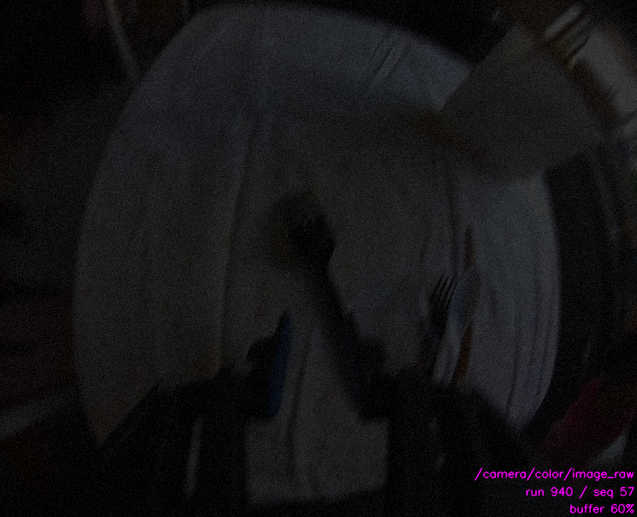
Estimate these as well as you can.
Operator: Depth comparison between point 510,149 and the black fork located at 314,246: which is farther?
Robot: point 510,149
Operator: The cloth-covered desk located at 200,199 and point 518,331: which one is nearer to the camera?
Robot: the cloth-covered desk located at 200,199
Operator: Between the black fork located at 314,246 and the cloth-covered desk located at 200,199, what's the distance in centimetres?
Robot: 8.7 cm
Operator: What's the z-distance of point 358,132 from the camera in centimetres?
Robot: 18.8 cm
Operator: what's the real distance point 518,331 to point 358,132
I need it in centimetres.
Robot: 27.4 cm
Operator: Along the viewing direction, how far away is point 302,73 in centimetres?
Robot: 18.9 cm
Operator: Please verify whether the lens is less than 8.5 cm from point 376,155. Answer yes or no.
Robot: no
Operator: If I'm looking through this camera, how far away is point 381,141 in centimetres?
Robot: 19.2 cm
